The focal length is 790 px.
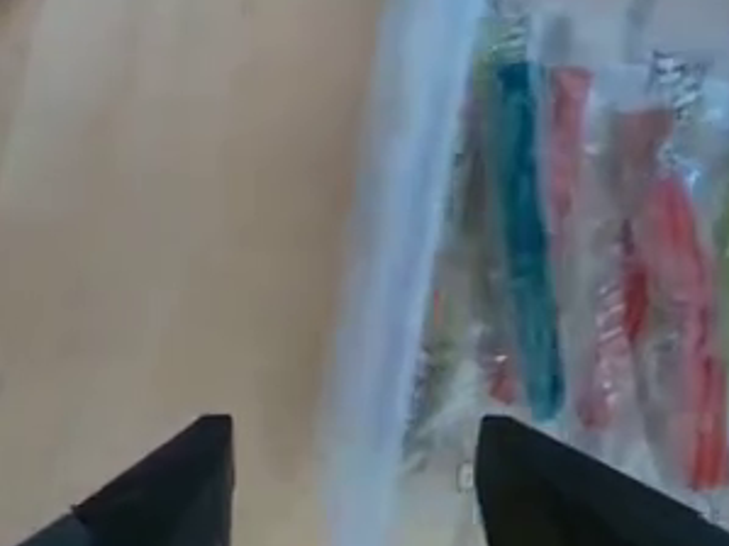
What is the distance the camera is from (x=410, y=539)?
0.225 metres

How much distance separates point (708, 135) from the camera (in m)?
0.242

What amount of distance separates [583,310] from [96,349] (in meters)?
0.137

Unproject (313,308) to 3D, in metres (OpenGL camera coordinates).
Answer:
(-0.014, -0.009, -0.202)

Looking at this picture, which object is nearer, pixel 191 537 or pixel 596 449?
pixel 191 537

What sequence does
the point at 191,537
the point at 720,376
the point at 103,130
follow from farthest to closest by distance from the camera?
the point at 720,376 > the point at 103,130 > the point at 191,537

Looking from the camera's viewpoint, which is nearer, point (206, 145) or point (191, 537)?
point (191, 537)

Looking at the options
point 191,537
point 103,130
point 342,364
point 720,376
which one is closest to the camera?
point 191,537

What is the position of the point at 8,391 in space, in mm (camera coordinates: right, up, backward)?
(-83, -28, -175)

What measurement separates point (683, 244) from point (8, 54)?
19.2 cm

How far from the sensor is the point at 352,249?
0.204 meters

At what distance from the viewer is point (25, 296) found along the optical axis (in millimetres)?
173

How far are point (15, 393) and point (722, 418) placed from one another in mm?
213

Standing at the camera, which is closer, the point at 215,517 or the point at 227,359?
the point at 215,517

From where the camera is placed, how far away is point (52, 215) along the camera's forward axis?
173 millimetres

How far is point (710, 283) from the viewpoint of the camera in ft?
0.825

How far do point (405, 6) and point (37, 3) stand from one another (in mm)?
88

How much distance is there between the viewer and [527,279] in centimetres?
22.4

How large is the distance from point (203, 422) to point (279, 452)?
111 mm

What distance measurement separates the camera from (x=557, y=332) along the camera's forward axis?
232 millimetres

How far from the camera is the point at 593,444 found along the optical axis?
0.797 feet

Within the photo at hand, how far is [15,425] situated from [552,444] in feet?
0.438

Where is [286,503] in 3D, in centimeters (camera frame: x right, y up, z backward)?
(-2.1, -6.2, -20.8)
